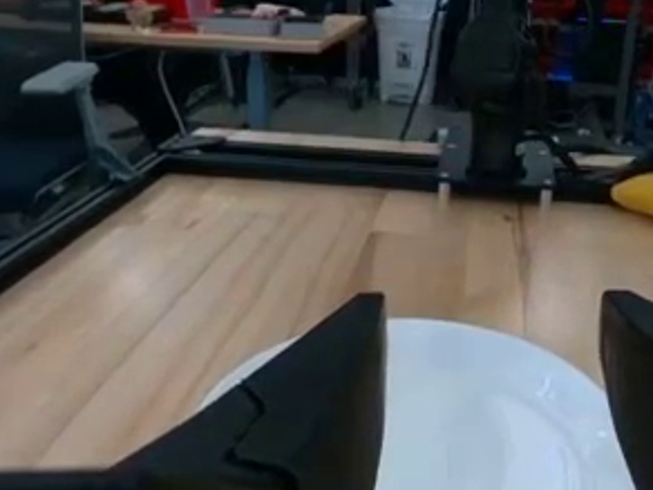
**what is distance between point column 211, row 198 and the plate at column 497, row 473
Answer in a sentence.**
A straight line from point column 211, row 198 to the plate at column 497, row 473 would be 18.7in long.

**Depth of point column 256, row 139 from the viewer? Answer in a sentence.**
The distance between the camera and point column 256, row 139 comes out to 35.9in.

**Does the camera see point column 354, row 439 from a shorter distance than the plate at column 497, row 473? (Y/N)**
Y

